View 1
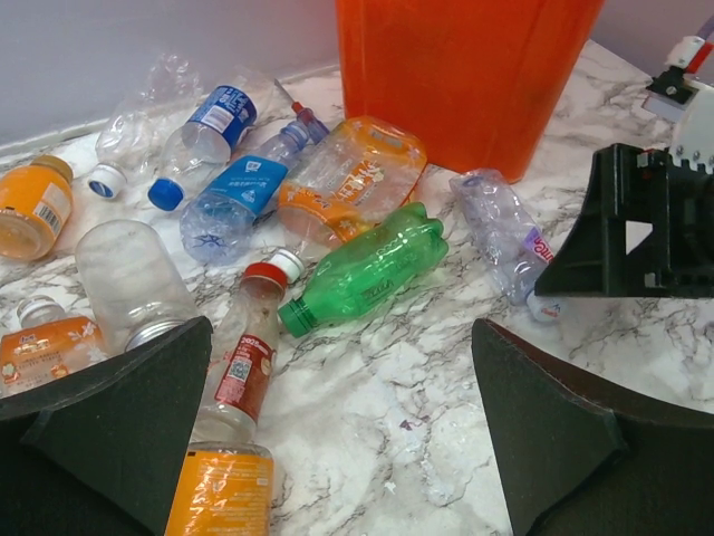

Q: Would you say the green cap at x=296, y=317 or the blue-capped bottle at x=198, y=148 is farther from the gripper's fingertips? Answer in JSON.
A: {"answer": "blue-capped bottle"}
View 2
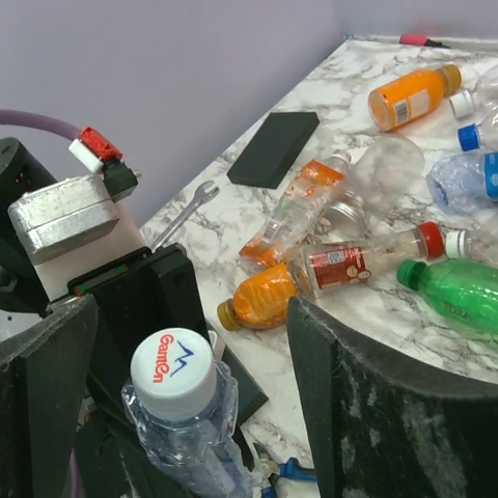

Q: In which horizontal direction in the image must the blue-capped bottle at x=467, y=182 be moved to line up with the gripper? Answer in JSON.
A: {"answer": "left"}
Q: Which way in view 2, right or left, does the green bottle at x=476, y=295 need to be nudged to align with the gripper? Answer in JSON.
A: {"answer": "left"}
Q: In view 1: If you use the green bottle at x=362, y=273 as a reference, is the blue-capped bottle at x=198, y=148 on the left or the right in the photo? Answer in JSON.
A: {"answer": "left"}
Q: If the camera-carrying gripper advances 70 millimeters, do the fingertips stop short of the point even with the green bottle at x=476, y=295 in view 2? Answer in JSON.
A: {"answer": true}
